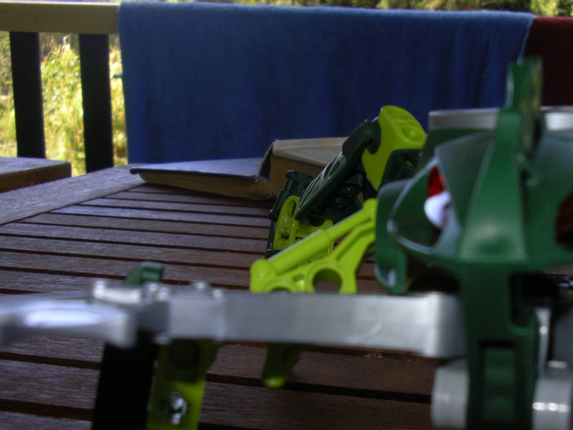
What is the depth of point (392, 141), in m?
0.250
